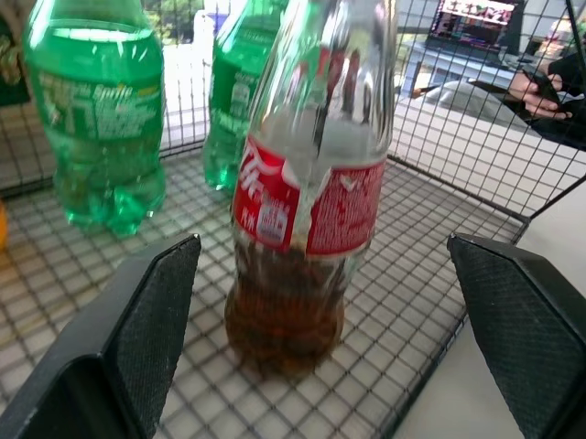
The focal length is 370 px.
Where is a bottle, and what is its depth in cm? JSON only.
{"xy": [308, 193], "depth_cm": 11.5}
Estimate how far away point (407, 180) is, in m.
0.346
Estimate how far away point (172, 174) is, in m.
0.289
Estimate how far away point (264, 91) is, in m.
0.116
